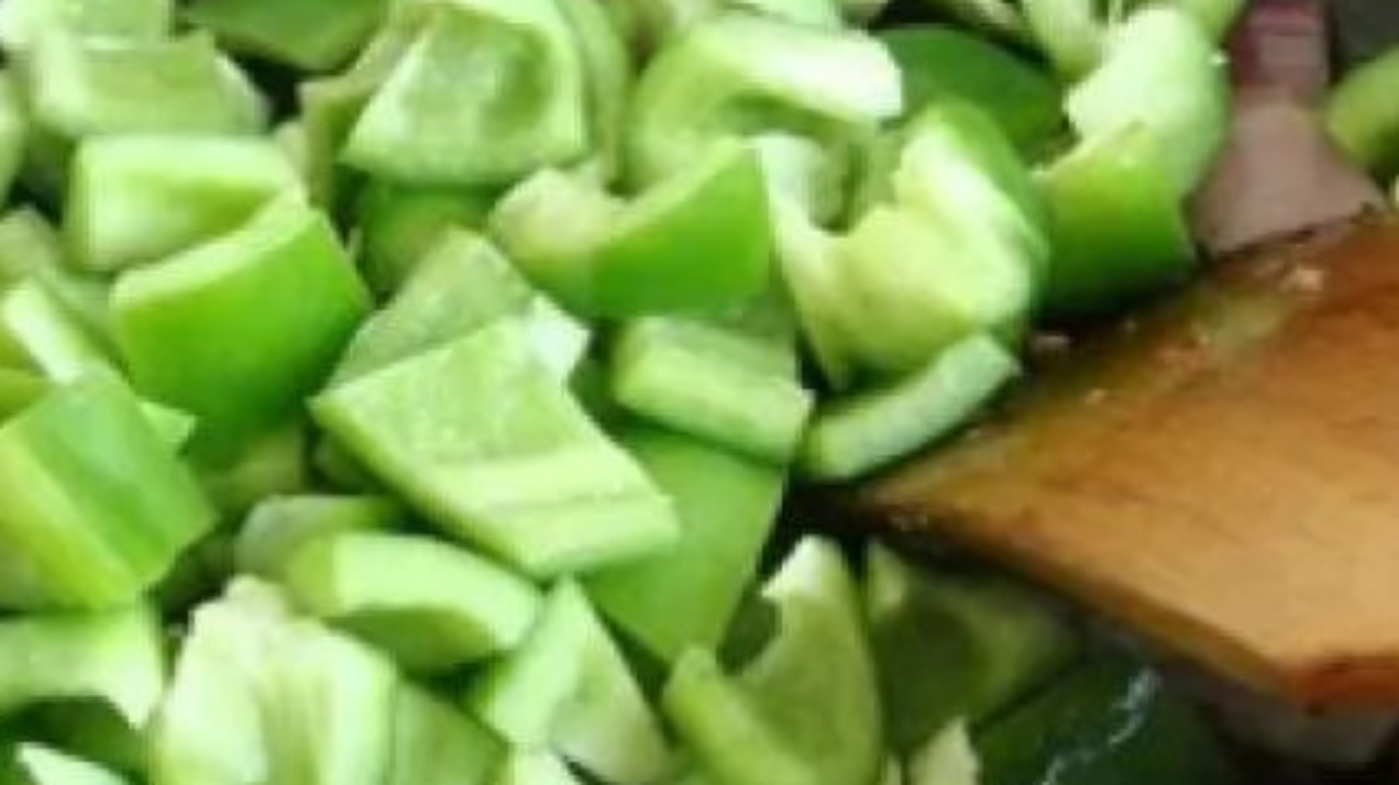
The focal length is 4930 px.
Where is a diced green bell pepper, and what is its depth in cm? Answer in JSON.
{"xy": [499, 453], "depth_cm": 51.2}
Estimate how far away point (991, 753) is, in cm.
52.1
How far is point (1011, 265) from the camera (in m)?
0.527
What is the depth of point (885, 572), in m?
0.528
